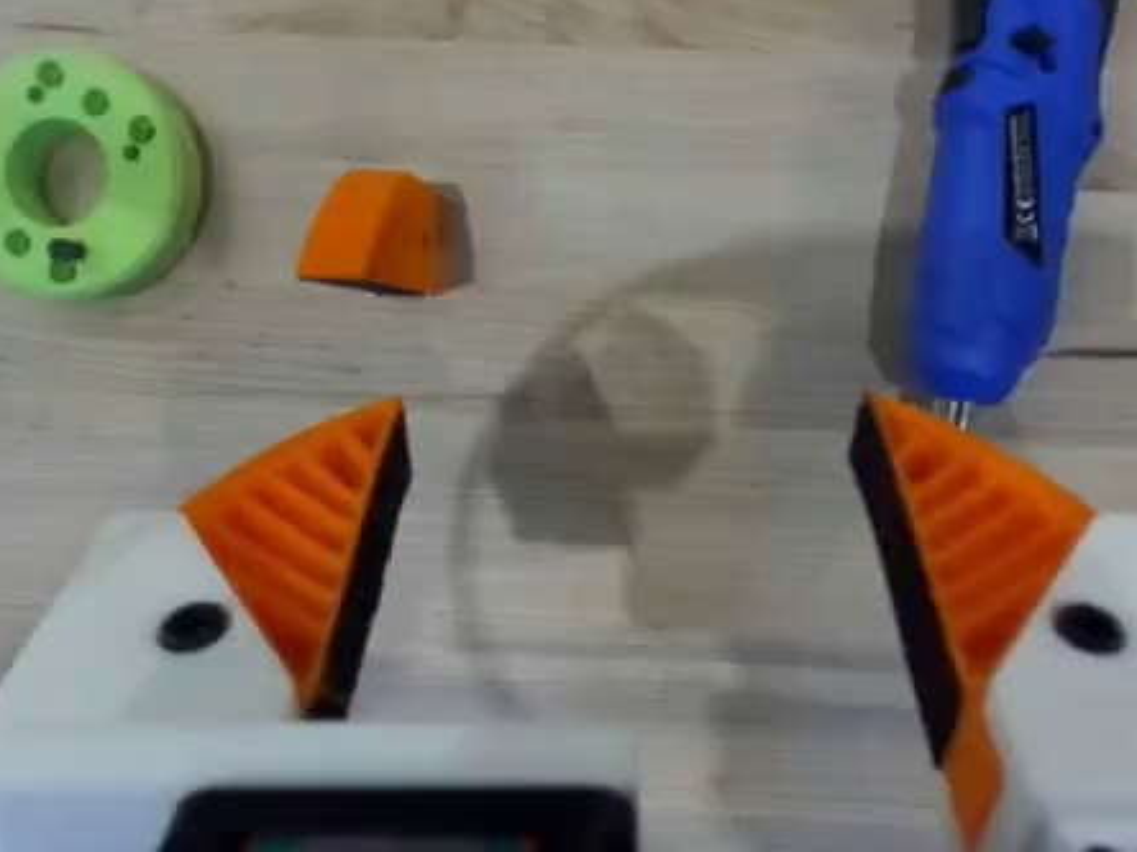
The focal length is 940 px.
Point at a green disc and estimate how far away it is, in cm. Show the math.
Position in the image: (57, 98)
Opposite edges: (72, 52), (72, 298)
Size in pixels = 298 - 52 = 246 px
True size ~ 8.7 cm
Distance = focal length * true size / size in pixels = 940 * 8.7 / 246 = 33.2 cm
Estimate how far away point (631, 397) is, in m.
0.35
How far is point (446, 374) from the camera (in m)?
0.35
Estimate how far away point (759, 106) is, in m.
0.34
